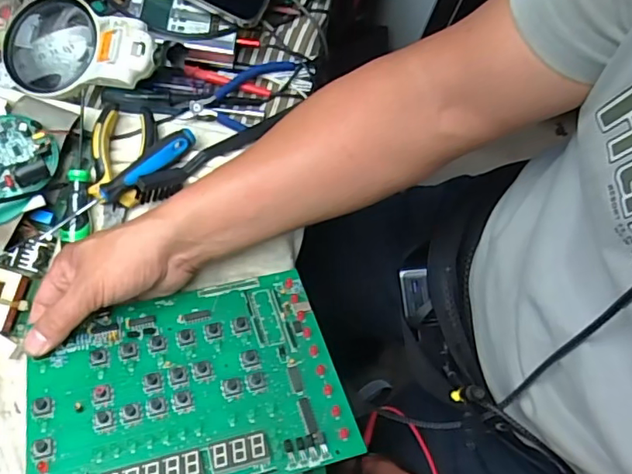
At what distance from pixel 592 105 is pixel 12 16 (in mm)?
485

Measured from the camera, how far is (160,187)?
45.0cm

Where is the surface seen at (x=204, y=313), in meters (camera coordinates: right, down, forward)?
(-0.089, 0.061, 0.426)

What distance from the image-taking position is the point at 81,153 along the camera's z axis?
1.549 feet

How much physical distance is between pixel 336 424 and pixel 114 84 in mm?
338

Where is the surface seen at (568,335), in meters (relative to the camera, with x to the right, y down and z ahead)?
(0.160, 0.063, 0.356)

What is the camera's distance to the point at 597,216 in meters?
0.33

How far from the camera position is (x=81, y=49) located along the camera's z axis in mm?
517

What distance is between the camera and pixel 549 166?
1.464 feet

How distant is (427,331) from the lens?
0.51 m

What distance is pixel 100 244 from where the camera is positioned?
1.274 feet

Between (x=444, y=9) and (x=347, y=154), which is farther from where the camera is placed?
(x=444, y=9)

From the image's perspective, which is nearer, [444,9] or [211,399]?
[211,399]

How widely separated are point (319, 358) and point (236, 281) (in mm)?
100

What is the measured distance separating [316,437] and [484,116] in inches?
9.67

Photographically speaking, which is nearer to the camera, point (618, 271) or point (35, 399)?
point (618, 271)

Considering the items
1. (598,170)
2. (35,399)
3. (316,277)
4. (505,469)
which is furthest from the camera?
(316,277)

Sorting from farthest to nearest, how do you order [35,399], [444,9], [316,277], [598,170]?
[444,9] > [316,277] > [35,399] > [598,170]

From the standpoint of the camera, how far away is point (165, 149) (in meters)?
0.45

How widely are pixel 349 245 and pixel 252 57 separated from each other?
23.0cm

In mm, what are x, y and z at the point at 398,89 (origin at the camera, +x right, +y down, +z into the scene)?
(57, -102, 380)

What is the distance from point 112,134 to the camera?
19.05 inches

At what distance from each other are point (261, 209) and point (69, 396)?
0.19 metres
